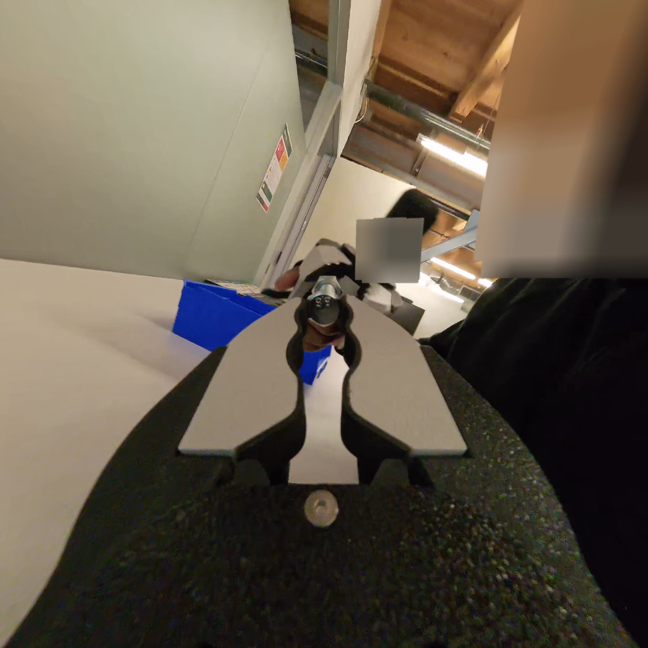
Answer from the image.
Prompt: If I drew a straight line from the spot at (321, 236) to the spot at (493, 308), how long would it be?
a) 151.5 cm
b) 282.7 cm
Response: b

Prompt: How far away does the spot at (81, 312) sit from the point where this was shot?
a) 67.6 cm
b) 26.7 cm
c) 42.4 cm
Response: c

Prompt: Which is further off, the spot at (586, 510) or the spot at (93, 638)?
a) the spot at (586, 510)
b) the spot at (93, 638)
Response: a

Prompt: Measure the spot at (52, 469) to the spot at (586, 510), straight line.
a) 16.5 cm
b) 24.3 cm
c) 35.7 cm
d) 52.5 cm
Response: c

